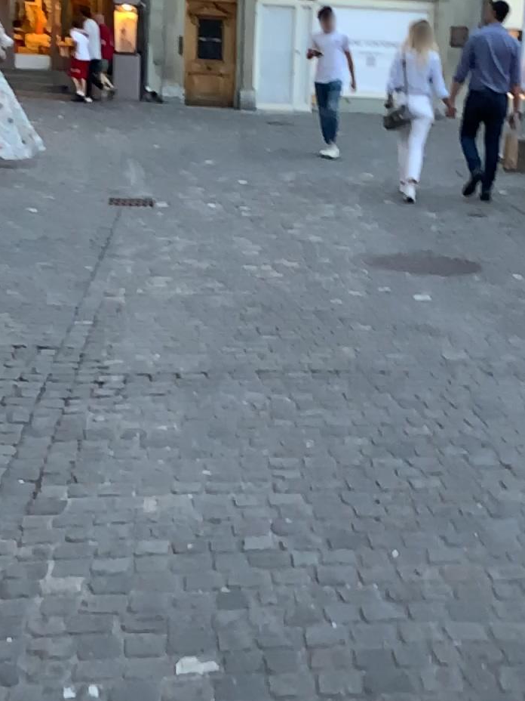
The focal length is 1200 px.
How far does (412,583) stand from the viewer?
3.01m

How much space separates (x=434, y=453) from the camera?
398cm

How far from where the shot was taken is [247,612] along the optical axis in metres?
2.87

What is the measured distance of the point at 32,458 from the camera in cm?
386

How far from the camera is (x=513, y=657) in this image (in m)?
2.66

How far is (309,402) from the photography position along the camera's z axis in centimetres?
450

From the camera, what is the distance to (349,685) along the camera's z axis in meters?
2.54

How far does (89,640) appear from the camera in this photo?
275 centimetres
